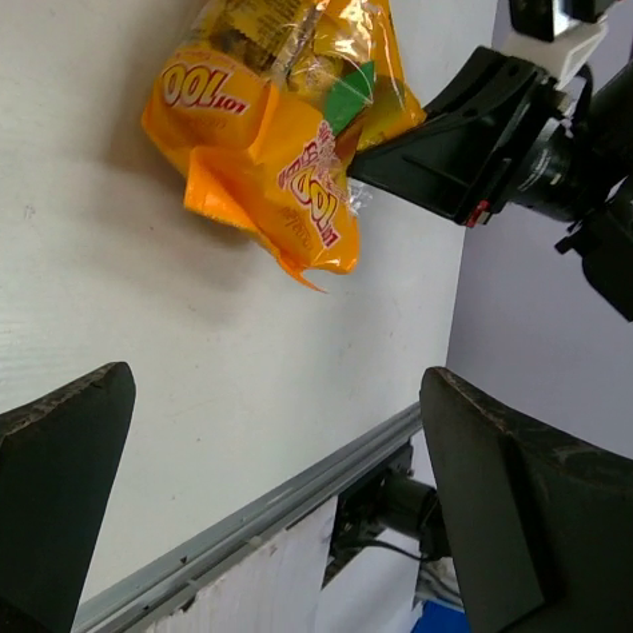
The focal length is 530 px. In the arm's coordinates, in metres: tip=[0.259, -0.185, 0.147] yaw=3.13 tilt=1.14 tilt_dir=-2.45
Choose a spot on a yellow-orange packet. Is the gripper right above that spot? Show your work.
Yellow-orange packet: pixel (283, 82)
Spot straight below the gripper: (9, 316)
Gap right in the picture ≈ 0.096 m
Gap up in the picture ≈ 0.096 m
Picture right, in the arm's axes = (cos(yaw), sin(yaw)) = (cos(3.13), sin(3.13)) = (-1.000, 0.012)
Picture up, in the arm's axes = (-sin(yaw), cos(yaw)) = (-0.012, -1.000)
Move = gap right · picture right + gap up · picture up = 0.096 · (-1.000, 0.012) + 0.096 · (-0.012, -1.000) = (-0.097, -0.095) m
Target = tip + move = (0.259, -0.185) + (-0.097, -0.095) = (0.162, -0.280) m
Length of the move = √((-0.097)² + (-0.095)²) = 0.136 m
Lined up (within 0.02 m)? 0.136 ≥ 0.02, so no
